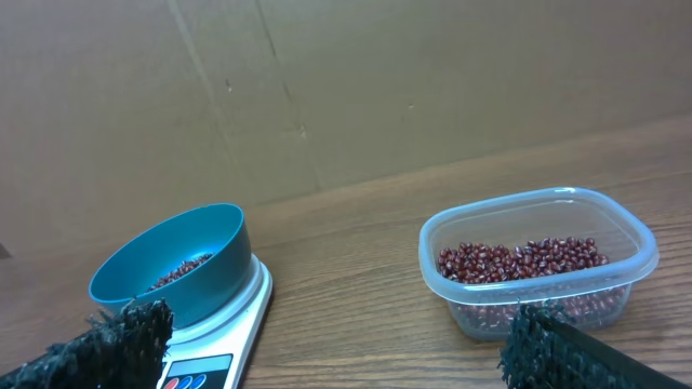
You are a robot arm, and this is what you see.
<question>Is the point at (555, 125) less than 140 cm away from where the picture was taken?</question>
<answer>Yes.</answer>
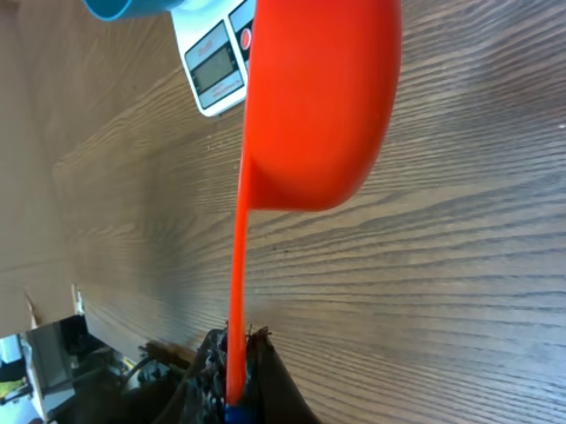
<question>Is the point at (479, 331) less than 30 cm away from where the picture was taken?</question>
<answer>Yes.</answer>
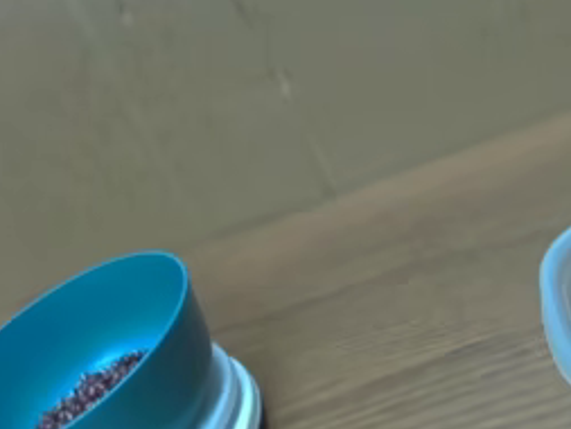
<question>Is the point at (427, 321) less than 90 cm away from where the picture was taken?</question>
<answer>Yes.</answer>
